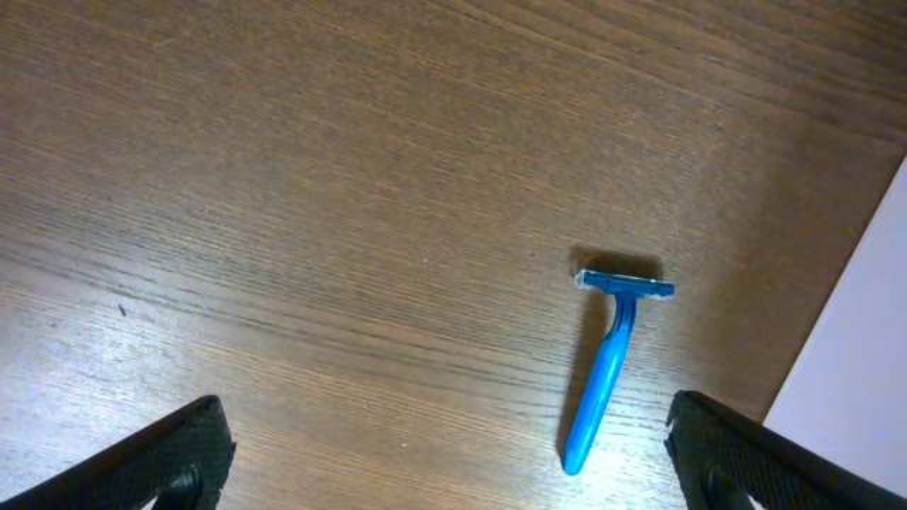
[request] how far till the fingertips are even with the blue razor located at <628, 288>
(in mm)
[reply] It's 107 mm.
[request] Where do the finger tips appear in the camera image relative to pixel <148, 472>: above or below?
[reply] The finger tips appear above pixel <148, 472> in the camera image.
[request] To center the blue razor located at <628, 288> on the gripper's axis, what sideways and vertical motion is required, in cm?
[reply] It's 8 cm right and 3 cm down in the gripper's frame.
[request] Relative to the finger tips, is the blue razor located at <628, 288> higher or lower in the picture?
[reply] The blue razor located at <628, 288> is higher in the picture.
